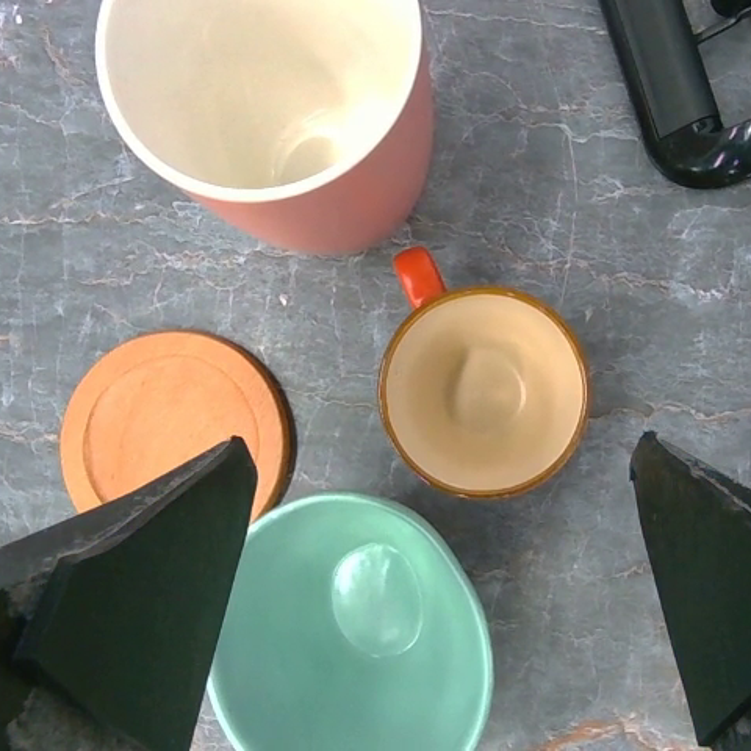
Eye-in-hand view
Viewing this photo on a small screen that starts at the top and scrolls down, which of the teal cup @ 352,661 or the pink cup @ 269,93 comes into view first?
the pink cup
If someone pokes the left side of the pink cup @ 269,93 from the camera's perspective, does it slide closer or farther with respect to the brown cup @ 482,376?
closer
If this photo were turned upside down, would the brown cup @ 482,376 show up to the right or left of the teal cup @ 352,661?
left
